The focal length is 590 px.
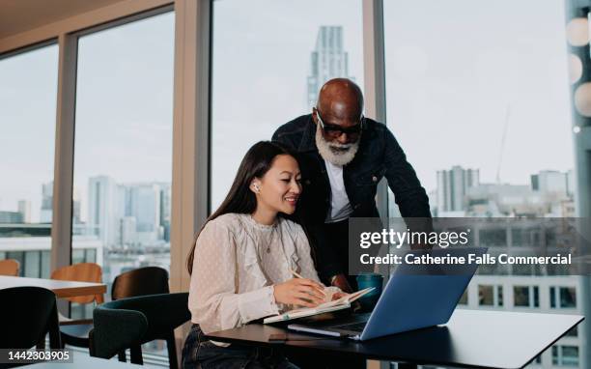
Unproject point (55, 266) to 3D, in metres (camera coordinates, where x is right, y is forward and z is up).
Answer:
(-1.95, 4.79, -0.66)

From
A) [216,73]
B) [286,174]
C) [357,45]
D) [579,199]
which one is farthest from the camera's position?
[216,73]

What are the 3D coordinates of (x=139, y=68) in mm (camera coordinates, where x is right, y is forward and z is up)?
(-1172, 4441, 875)

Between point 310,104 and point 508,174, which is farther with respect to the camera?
point 310,104

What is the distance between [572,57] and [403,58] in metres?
0.87

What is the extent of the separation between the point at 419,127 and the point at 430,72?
1.00 feet

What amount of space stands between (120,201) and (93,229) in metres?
0.39

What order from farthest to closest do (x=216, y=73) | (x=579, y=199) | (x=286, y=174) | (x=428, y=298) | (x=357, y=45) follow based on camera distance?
(x=216, y=73), (x=357, y=45), (x=579, y=199), (x=286, y=174), (x=428, y=298)

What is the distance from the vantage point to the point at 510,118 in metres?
2.96

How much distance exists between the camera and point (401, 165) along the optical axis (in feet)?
8.21

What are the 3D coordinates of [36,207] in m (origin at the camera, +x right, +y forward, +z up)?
(-2.25, 5.14, -0.20)

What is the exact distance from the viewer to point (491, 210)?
296 cm

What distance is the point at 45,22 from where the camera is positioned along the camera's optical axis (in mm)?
5047

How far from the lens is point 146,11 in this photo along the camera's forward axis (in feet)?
14.6

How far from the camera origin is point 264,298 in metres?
1.59

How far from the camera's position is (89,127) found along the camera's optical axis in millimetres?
4809

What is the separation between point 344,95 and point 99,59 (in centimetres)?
322

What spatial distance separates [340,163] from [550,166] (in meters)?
1.13

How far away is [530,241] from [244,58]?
7.03 feet

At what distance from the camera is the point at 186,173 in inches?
159

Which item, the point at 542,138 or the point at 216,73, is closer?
the point at 542,138

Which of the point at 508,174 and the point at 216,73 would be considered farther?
the point at 216,73

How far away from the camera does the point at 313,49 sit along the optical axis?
3604mm
